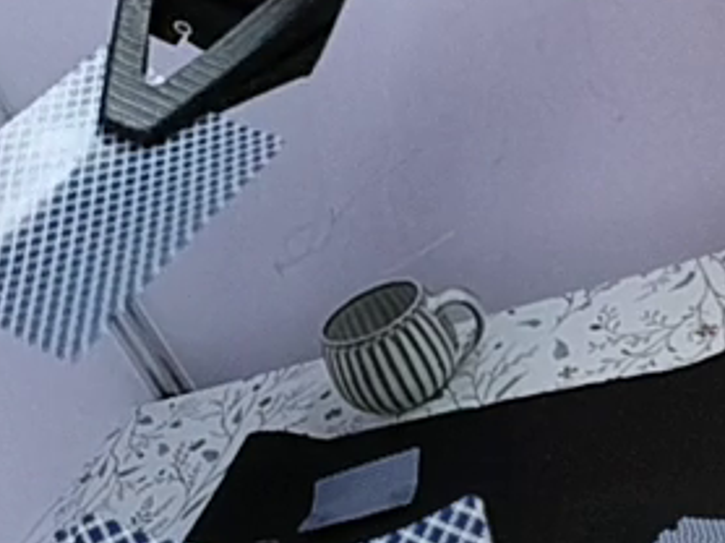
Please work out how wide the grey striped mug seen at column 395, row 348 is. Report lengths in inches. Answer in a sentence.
The real width of the grey striped mug seen at column 395, row 348 is roughly 5 in.
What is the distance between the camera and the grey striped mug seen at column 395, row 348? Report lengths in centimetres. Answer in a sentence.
The camera is separated from the grey striped mug seen at column 395, row 348 by 65 cm.
